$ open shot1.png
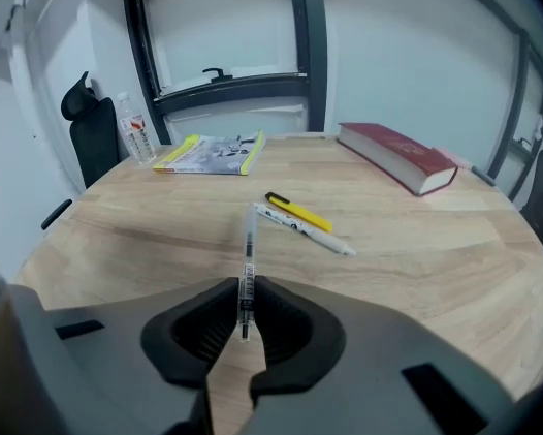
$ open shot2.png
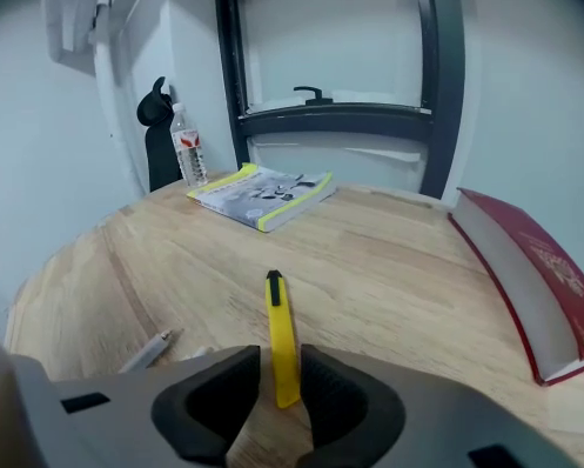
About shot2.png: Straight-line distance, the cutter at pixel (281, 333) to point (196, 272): 4.7 inches.
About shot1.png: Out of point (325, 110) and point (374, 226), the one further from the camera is point (325, 110).
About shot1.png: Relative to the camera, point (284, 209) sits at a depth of 8.9 inches.
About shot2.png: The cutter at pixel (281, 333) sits 4.3 inches from the camera.
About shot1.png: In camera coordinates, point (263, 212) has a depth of 8.5 inches.
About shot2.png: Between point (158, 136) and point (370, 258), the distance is 41.3 inches.
